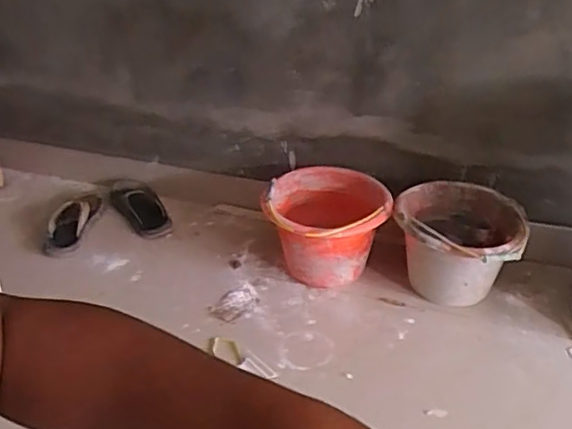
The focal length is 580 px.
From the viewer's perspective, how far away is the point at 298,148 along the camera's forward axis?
1.524 m

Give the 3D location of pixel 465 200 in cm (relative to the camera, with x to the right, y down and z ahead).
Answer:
(43.6, -3.5, 137.8)

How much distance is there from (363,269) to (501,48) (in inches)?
23.17

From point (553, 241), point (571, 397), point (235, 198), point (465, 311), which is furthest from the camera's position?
point (235, 198)

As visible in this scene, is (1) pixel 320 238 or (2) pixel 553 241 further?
(2) pixel 553 241

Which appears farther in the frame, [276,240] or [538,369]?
[276,240]

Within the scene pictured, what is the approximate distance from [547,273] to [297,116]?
2.384ft

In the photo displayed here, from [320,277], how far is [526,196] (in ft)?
1.737

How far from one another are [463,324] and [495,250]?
0.643ft

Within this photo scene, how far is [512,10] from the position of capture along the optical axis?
1.217 metres

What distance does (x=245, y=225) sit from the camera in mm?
1654

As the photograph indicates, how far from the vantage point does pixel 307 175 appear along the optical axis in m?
1.473

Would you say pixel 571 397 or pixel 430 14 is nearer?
pixel 571 397

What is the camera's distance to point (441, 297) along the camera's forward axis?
4.192 ft

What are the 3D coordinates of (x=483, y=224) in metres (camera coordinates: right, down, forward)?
(0.466, 0.025, 1.335)

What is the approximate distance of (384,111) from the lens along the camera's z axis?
55.54 inches

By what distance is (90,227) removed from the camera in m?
1.635

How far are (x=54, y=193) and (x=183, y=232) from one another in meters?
0.525

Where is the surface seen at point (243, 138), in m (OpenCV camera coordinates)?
(-0.115, -0.208, 1.590)

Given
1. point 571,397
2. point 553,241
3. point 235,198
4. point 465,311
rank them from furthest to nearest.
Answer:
1. point 235,198
2. point 553,241
3. point 465,311
4. point 571,397

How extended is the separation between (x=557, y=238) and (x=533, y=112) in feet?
1.120

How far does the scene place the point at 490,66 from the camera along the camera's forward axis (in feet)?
4.175

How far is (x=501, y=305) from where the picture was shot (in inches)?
50.34
